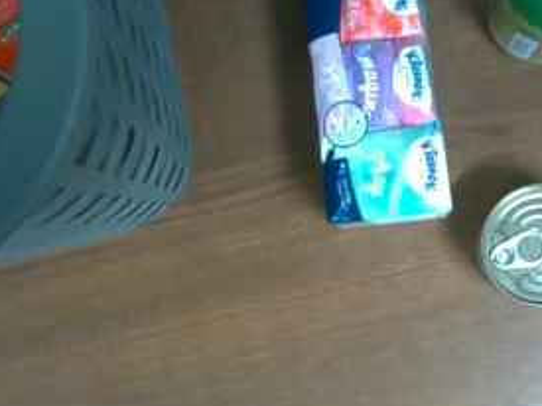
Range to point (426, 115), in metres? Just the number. 0.373
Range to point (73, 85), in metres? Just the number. 0.169
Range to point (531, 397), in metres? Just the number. 0.400
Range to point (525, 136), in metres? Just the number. 0.418
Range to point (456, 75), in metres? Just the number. 0.430
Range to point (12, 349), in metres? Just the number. 0.463
